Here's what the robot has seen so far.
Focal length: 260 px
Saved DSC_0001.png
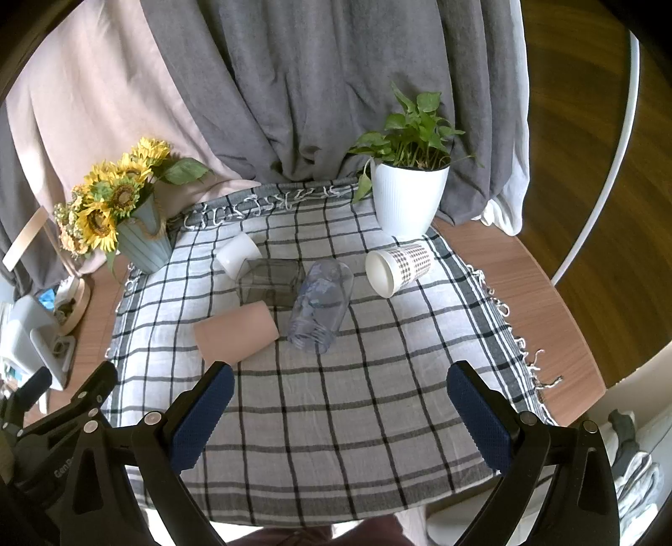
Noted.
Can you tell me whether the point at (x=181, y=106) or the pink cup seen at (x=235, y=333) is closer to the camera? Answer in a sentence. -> The pink cup seen at (x=235, y=333) is in front.
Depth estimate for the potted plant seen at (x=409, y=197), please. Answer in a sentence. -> It's 39.9 cm away.
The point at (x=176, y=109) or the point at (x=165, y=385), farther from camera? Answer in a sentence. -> The point at (x=176, y=109) is more distant.
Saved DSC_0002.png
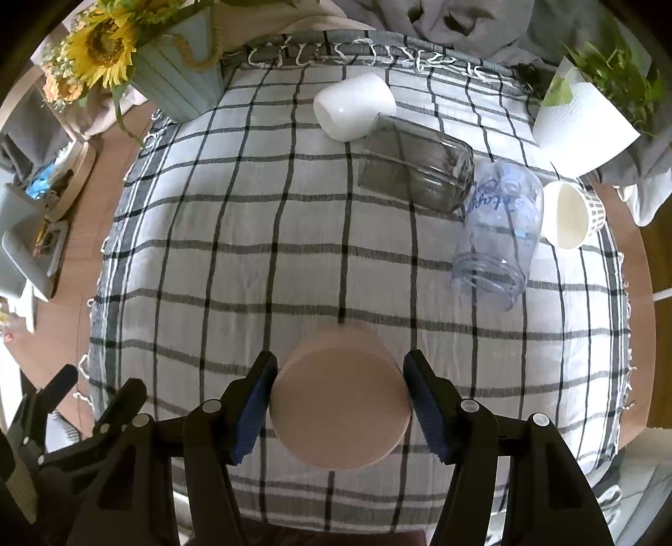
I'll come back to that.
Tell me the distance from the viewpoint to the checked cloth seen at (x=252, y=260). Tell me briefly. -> Roughly 21.9 cm from the viewpoint.
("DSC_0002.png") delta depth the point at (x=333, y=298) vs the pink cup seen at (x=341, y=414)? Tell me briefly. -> Approximately 12.3 cm.
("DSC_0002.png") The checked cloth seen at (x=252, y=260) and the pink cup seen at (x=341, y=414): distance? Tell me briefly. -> 16.7 cm or so.
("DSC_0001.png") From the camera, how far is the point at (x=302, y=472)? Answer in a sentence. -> The depth is 24.7 cm.
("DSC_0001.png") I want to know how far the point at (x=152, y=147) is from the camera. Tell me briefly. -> Looks like 33.8 cm.
